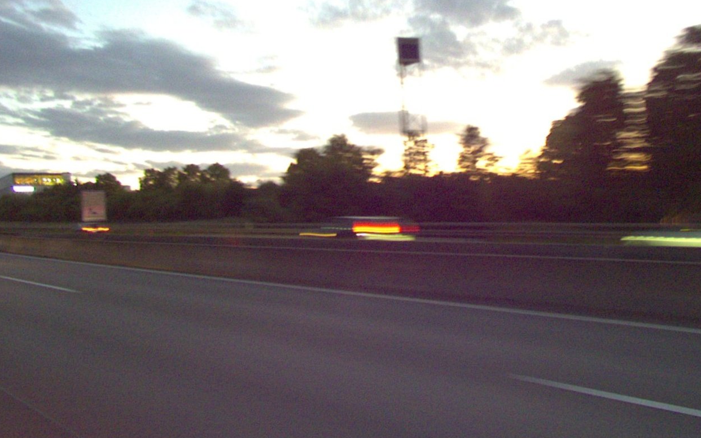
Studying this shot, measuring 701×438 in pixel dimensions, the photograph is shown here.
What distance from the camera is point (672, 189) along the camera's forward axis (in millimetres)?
36704

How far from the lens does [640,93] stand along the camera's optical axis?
31.1 meters

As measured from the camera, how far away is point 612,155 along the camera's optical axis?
112 ft

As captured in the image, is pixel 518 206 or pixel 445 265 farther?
pixel 518 206

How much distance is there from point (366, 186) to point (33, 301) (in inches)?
1849

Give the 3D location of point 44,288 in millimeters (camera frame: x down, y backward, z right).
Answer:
(1653, -14360, -7410)

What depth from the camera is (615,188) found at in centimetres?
3309

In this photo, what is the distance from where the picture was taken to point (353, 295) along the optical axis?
38.2 ft

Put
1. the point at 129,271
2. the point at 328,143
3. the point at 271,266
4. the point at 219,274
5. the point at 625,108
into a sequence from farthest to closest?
the point at 328,143 > the point at 625,108 > the point at 129,271 > the point at 219,274 > the point at 271,266

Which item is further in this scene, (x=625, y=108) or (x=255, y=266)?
(x=625, y=108)

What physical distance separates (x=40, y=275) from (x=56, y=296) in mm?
6967

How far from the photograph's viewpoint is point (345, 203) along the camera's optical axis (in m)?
56.6

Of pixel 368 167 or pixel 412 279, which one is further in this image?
pixel 368 167

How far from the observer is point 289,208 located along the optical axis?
2403 inches

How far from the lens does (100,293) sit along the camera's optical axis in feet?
42.3

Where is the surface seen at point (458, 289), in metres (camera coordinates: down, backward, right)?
(1.30, -10.59, 2.06)

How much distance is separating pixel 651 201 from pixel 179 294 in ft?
94.6

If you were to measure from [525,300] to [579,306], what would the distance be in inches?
37.3

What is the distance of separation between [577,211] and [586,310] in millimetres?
30328

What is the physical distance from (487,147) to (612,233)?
135 feet

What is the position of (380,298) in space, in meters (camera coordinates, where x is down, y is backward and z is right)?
(1.52, -11.10, 0.61)

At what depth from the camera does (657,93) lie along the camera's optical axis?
30505 millimetres

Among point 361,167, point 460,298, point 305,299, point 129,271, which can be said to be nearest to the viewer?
point 460,298
